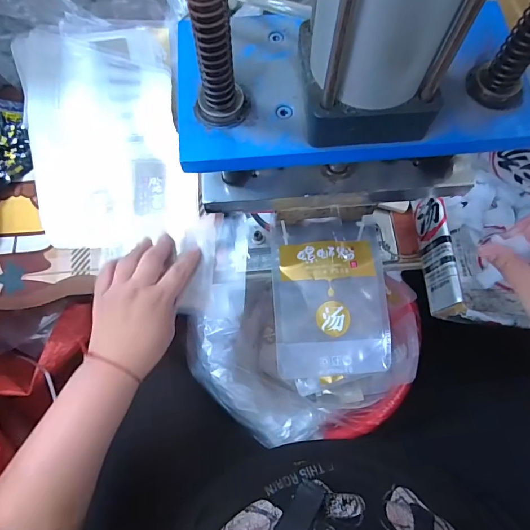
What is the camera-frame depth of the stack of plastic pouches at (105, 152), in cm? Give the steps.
Edge pixels: (104, 32), (104, 249)
Physical size across the view ~ 27.8 cm
Size in pixels = 249 - 32 = 217 px
Focal length ~ 380 px
Depth = focal length * physical size / size in pixels = 380 * 27.8 / 217 = 48.7 cm
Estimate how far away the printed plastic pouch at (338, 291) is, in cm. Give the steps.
Edge pixels: (330, 220), (330, 376)
Physical size across the view ~ 16.2 cm
Size in pixels = 376 - 220 = 156 px
Depth = focal length * physical size / size in pixels = 380 * 16.2 / 156 = 39.5 cm
